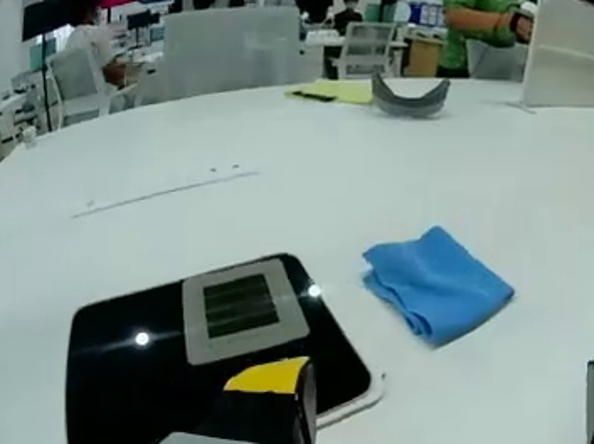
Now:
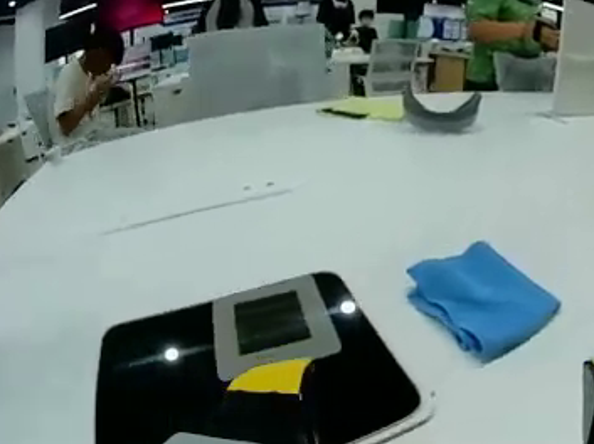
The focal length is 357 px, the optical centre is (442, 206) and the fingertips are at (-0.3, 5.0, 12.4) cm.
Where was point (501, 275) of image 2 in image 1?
[456, 261]
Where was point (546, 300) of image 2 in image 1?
[499, 287]
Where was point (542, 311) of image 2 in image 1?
[495, 299]
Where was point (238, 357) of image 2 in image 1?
[207, 340]
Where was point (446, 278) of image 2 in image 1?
[401, 262]
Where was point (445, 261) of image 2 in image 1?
[401, 245]
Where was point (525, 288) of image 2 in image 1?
[480, 275]
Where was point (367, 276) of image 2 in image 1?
[324, 259]
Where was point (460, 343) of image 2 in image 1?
[411, 328]
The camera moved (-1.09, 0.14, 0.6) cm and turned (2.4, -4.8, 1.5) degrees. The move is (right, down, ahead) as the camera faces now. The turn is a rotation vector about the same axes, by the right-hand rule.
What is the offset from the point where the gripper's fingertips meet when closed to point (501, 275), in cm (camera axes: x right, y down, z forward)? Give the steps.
In image 1: (456, 261)
Lens distortion: too large to triangulate
Depth by eye ≈ 29.7 cm
Right of the camera ≈ 5.0 cm
Down from the camera ≈ 5.9 cm
Offset = (right, down, depth) - fingertips = (5.0, 5.9, 29.7) - (-0.3, 5.0, 12.4) = (5.3, 0.9, 17.3) cm
Is that point where the fingertips would close? no
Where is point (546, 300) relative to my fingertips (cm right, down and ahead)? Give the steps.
In image 1: (499, 287)
Lens distortion: too large to triangulate
Depth by eye ≈ 27.3 cm
Right of the camera ≈ 8.3 cm
Down from the camera ≈ 7.5 cm
Offset = (right, down, depth) - fingertips = (8.3, 7.5, 27.3) - (-0.3, 5.0, 12.4) = (8.6, 2.5, 14.9) cm
Is that point where the fingertips would close? no
